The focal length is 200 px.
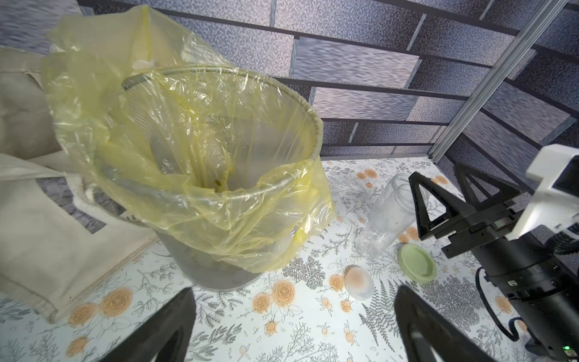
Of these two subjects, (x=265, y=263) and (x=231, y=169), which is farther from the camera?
(x=231, y=169)

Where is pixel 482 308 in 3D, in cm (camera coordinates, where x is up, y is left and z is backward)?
(-24.7, -38.9, -41.6)

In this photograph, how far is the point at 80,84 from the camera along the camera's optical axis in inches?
5.52

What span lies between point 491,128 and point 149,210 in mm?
919

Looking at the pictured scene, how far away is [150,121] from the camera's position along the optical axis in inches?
9.90

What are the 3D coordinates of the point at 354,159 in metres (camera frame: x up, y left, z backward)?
(0.065, -0.209, -0.691)

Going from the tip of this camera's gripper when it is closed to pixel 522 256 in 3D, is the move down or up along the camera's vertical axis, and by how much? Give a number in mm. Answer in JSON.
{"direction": "down", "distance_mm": 23}

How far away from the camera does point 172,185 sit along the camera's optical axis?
0.482ft

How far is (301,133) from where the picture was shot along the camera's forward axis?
0.894 ft

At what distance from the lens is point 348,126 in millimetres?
638

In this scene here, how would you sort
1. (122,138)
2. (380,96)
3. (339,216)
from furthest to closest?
(380,96)
(339,216)
(122,138)

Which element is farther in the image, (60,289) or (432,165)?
(432,165)

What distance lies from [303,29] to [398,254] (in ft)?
1.66

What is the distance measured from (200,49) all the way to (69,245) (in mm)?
307

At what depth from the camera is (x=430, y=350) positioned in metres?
0.08

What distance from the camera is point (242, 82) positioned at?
301 mm

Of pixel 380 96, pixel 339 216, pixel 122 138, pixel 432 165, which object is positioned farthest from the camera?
pixel 432 165

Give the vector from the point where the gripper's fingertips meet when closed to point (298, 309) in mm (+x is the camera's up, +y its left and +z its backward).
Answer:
(-161, -10, -260)

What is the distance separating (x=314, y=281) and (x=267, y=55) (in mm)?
449

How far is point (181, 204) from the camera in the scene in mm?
142

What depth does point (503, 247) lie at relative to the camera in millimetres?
216

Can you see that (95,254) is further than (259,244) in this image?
Yes

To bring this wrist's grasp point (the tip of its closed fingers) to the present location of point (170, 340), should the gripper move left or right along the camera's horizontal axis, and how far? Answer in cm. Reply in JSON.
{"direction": "left", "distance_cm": 4.8}

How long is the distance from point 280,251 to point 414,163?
700 millimetres

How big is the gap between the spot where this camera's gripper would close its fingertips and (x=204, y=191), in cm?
9.3

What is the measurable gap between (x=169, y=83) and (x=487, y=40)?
787mm

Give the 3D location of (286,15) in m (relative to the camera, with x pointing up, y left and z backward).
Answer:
(0.305, 0.013, -0.402)
